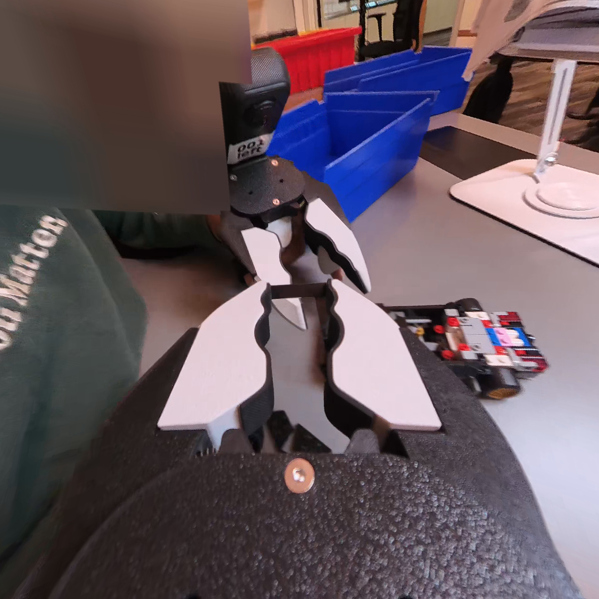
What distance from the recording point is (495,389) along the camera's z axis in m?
0.17

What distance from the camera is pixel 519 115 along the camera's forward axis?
2296 millimetres

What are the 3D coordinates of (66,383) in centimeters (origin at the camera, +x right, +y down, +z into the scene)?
(-18.0, 6.5, 19.4)

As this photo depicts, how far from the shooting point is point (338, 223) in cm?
21.7

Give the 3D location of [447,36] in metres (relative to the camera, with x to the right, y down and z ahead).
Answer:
(2.605, -4.621, 4.413)

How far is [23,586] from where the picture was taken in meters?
0.15

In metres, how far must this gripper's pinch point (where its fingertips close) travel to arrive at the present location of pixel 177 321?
0.20

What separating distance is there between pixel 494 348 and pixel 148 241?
416mm

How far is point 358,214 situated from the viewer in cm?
36.4

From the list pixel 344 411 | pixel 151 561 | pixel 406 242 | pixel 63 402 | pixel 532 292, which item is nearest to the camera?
pixel 151 561

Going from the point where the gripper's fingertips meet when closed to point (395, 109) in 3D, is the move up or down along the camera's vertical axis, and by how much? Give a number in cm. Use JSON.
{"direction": "up", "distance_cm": 30.5}

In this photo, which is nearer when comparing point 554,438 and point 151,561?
point 151,561

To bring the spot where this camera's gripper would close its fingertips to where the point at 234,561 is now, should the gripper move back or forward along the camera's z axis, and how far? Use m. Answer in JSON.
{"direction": "back", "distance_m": 0.105}

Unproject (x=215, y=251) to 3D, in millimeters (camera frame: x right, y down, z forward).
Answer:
(-123, -70, 367)

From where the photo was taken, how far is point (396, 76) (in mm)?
511

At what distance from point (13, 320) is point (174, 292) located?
17.3cm

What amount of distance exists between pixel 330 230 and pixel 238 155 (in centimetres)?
9.5

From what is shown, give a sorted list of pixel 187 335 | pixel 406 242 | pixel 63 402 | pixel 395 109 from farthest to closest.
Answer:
1. pixel 395 109
2. pixel 406 242
3. pixel 63 402
4. pixel 187 335

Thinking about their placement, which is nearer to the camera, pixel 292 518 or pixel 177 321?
pixel 292 518

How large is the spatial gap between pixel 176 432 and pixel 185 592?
0.097ft

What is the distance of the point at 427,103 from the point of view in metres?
0.36

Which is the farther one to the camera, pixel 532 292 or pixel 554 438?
pixel 532 292

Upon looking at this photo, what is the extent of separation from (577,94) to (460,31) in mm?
1880

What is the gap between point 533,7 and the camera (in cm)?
21.1

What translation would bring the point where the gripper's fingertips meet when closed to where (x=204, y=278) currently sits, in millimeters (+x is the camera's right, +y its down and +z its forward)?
(-125, -20, 186)

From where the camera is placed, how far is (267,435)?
19.2 cm

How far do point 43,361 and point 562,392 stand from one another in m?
0.37
